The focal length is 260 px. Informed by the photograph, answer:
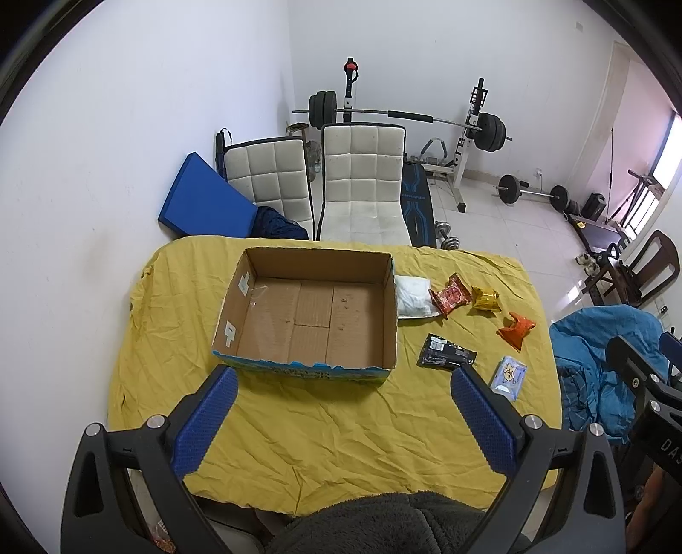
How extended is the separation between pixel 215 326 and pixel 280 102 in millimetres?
1791

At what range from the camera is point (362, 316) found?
23.41 inches

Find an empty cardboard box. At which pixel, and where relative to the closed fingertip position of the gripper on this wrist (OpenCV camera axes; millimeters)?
(273,315), offset (-162, 26, 466)

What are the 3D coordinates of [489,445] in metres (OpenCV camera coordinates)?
(0.055, 0.059, 0.074)

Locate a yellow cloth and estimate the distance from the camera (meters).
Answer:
(341, 417), 0.472 meters

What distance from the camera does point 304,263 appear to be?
60.2 cm

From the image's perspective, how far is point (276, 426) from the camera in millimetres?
458

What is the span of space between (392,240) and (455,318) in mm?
632

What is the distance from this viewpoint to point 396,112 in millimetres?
1562

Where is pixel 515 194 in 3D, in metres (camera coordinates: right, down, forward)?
(1.591, -0.874, 1.917)

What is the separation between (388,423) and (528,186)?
2902 millimetres

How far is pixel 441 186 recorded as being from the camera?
85.61 inches

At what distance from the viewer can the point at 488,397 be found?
0.280 feet

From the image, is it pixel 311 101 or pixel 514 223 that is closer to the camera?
pixel 311 101

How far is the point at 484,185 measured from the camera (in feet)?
7.369

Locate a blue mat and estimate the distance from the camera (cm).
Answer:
(200, 204), 81.0 cm

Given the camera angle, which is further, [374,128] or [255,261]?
[374,128]

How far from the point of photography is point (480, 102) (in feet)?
4.604

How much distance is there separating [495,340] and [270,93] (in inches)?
73.26

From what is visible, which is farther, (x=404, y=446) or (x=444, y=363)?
(x=444, y=363)
